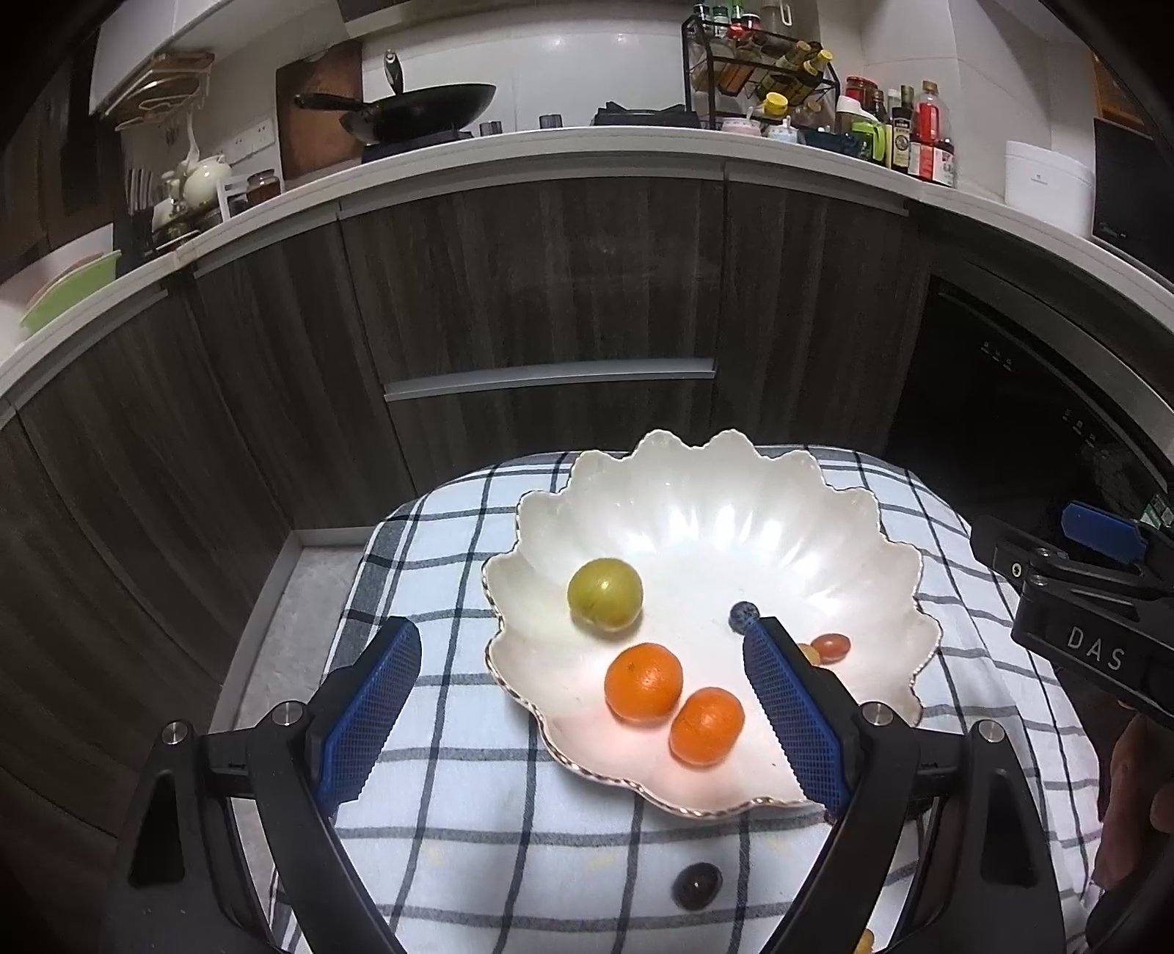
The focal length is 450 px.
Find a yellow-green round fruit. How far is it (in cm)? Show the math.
Location: (605, 591)
Opposite edges: (573, 576), (640, 609)
Apparent size = sqrt((640 - 573)^2 + (609 - 576)^2) = 75 px
Actual size ≈ 4.7 cm
Depth = focal length * actual size / apparent size = 450 * 4.7 / 75 = 28.2 cm
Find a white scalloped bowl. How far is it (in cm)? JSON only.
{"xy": [715, 525], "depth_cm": 35.1}
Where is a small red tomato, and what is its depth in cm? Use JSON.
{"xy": [833, 647], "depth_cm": 25.0}
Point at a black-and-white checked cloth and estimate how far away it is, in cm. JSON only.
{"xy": [478, 846], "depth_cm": 19.0}
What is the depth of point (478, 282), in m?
0.621
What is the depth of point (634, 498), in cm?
34.9
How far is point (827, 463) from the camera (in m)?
0.415
